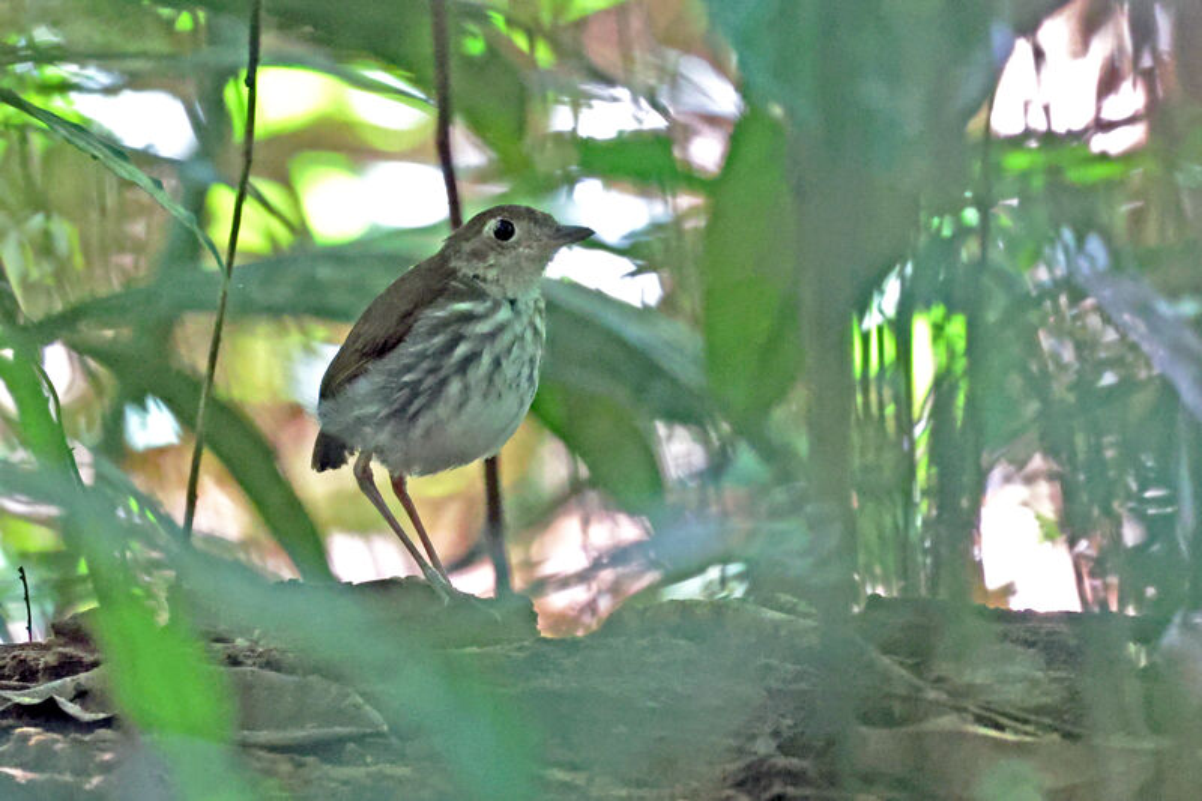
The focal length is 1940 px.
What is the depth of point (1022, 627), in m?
0.445
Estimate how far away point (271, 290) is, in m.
0.596
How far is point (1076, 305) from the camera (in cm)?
37.9
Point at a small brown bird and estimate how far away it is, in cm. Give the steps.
Location: (442, 362)
Endpoints: (364, 492), (535, 209)
Apparent size = √((535 - 364)² + (492 - 209)²) = 331 px
Real size ≈ 11.5 cm
Distance = focal length × real size / apparent size = 1940 × 11.5 / 331 = 67.4 cm
